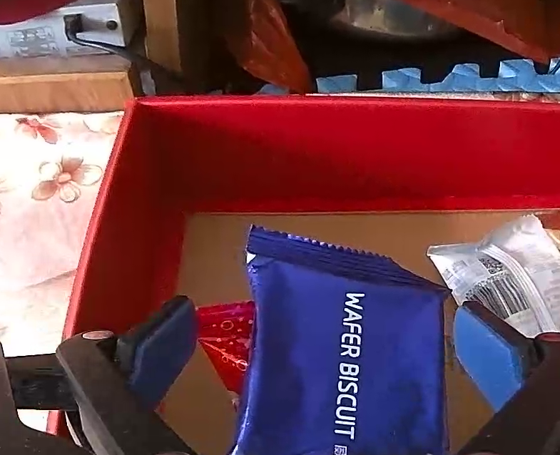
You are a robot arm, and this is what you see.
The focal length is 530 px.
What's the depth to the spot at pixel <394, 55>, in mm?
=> It's roughly 384 mm from the lens.
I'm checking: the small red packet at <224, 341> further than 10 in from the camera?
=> no
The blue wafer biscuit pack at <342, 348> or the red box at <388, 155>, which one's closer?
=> That would be the blue wafer biscuit pack.
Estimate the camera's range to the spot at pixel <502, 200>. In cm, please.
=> Somewhere near 26.9 cm.
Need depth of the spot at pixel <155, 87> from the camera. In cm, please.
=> Roughly 29.7 cm from the viewpoint.
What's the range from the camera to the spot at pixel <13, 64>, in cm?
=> Looks like 28.2 cm.
